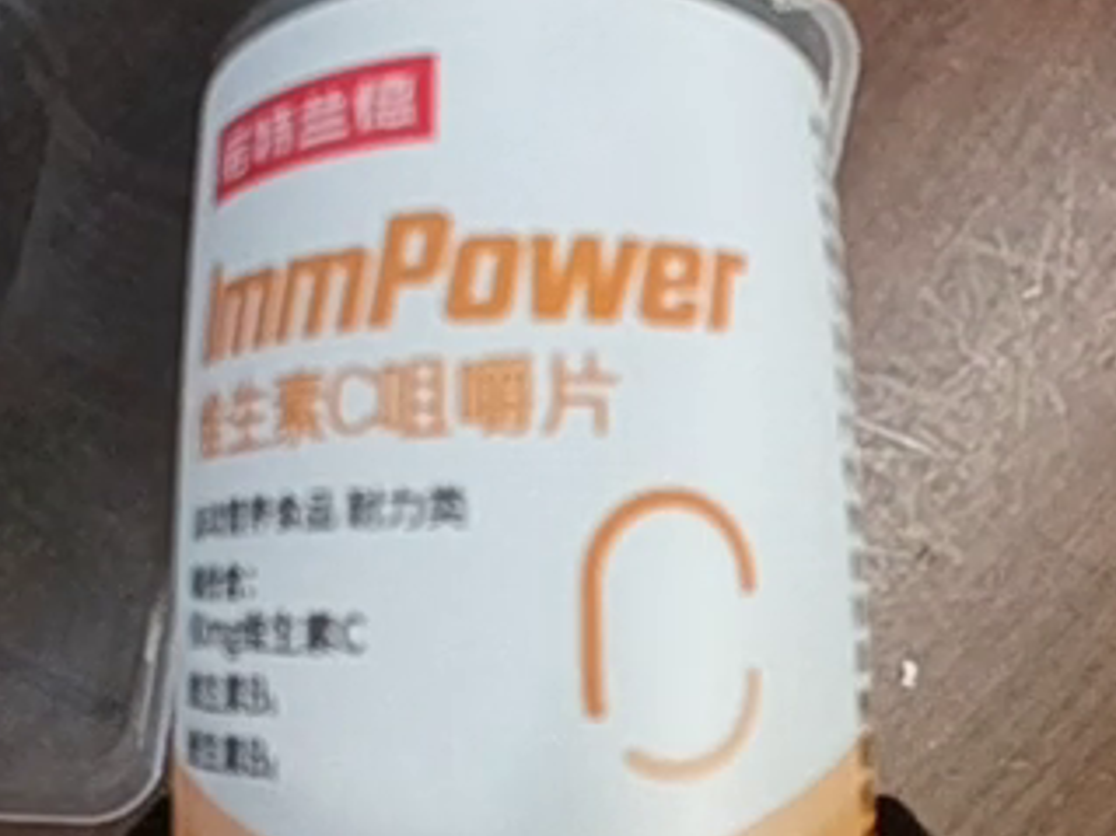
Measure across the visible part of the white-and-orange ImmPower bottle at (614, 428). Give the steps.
Physical size ≈ 4.4 cm
Edges: (183, 428), (848, 428)
Size in the image = 848 − 183 = 665 px
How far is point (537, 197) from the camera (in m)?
0.070
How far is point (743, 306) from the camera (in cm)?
7.2
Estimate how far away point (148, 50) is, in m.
0.152
